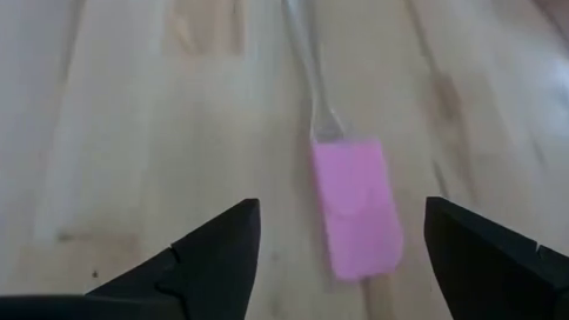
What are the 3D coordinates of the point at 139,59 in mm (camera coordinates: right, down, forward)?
(-75, -52, 204)

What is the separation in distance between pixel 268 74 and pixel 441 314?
0.452 ft

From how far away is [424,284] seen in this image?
6.09 inches

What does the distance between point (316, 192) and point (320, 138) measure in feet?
0.092

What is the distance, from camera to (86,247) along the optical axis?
0.527 feet

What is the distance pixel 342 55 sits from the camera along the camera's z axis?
207 mm

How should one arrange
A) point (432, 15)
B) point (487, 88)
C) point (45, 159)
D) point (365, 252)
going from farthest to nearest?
point (432, 15) > point (487, 88) > point (45, 159) > point (365, 252)

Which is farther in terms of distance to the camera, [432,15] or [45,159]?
[432,15]

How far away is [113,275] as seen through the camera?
0.511 ft

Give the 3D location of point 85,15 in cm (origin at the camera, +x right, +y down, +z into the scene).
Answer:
(-10.9, -7.9, 21.7)

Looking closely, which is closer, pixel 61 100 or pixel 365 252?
pixel 365 252

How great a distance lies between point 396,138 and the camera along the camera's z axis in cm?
18.5

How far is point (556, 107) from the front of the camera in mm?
194

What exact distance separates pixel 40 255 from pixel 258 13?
0.520 feet

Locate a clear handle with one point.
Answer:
(308,61)

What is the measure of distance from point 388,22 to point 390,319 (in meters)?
0.161

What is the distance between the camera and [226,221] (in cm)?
9.0

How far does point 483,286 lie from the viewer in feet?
0.246
